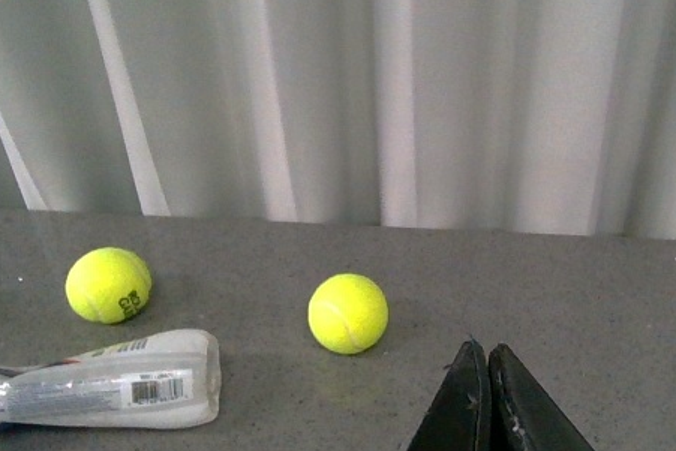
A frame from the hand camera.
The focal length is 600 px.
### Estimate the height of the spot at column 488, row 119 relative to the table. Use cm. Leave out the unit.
13.0

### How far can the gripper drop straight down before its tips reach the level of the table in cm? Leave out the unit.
28.6

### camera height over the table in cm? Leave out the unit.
35.5

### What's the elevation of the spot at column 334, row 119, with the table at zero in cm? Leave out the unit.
12.4

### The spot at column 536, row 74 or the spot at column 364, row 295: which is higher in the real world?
spot at column 536, row 74

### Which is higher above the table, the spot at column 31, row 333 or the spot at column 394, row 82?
spot at column 394, row 82

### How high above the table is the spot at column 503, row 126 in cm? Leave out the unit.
12.0

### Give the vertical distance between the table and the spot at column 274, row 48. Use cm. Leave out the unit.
21.0

